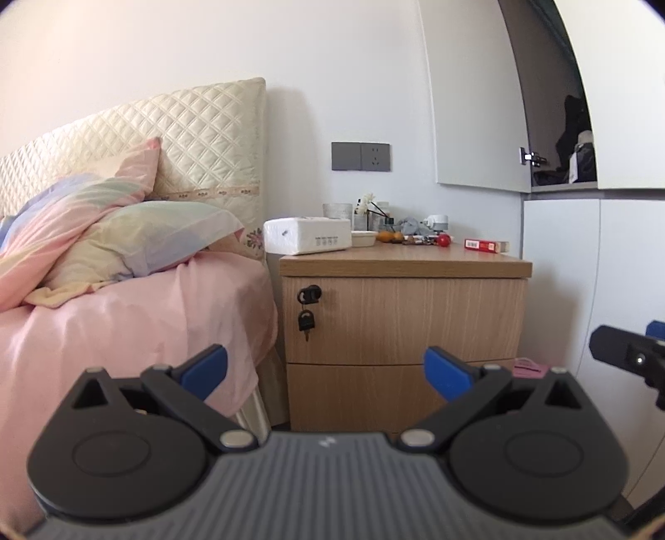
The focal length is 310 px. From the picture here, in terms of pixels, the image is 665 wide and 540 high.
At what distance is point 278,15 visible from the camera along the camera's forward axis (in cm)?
75.2

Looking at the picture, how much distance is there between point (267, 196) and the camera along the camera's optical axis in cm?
87.0

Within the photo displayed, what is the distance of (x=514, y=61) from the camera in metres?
0.760

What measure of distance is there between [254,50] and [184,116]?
1.121ft

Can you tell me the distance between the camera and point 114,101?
0.775 metres

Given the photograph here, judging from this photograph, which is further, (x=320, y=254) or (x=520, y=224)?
(x=520, y=224)

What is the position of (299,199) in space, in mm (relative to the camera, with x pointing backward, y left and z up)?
(-881, 92, 226)

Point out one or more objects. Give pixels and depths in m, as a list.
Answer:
- bed (125, 324): 0.239 m
- nightstand (405, 316): 0.462 m

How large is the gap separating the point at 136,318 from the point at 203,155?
59.9 cm

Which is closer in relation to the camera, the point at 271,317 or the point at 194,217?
the point at 194,217

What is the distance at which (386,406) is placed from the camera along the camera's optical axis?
492mm

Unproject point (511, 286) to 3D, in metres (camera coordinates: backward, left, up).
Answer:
(-0.441, -0.294, -0.017)

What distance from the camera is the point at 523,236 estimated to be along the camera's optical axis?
0.907 meters

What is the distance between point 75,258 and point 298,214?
0.653 metres

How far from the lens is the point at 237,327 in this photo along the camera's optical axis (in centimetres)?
44.4

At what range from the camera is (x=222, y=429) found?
0.061 meters

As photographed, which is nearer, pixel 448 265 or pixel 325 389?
pixel 448 265

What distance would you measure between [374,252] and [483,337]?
24.3 centimetres
